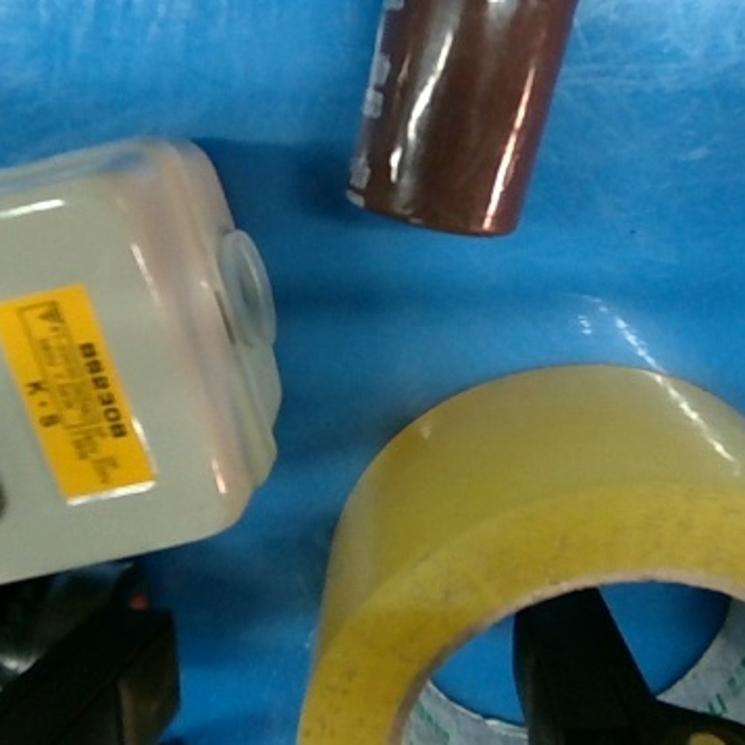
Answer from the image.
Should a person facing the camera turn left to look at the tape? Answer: yes
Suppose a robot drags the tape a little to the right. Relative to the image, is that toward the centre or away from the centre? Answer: away from the centre
